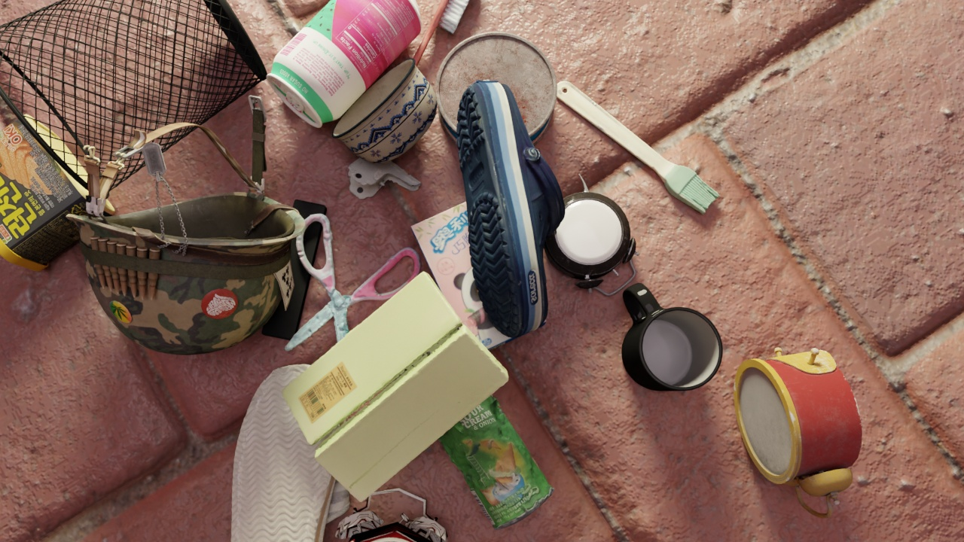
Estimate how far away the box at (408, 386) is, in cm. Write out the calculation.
Edge pixels: (314, 459), (469, 330)
Physical size ≈ 18.7 cm
Size in the image = √((469 - 314)² + (459 - 330)²) = 202 px
Focal length ≈ 690 px
Depth = focal length · physical size / size in the image = 690 · 18.7 / 202 = 63.9 cm
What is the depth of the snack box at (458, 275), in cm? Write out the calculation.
Edge pixels: (437, 213), (496, 346)
Physical size ≈ 15.4 cm
Size in the image = √((496 - 437)² + (346 - 213)²) = 145 px
Depth = focal length · physical size / size in the image = 690 · 15.4 / 145 = 73.3 cm
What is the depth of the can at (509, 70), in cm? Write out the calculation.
Edge pixels: (435, 87), (557, 86)
Physical size ≈ 13.3 cm
Size in the image = √((557 - 435)² + (87 - 86)²) = 122 px
Depth = focal length · physical size / size in the image = 690 · 13.3 / 122 = 75.2 cm
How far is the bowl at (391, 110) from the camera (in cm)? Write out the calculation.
Edge pixels: (428, 80), (354, 153)
Physical size ≈ 10.9 cm
Size in the image = √((428 - 354)² + (153 - 80)²) = 104 px
Depth = focal length · physical size / size in the image = 690 · 10.9 / 104 = 72.3 cm
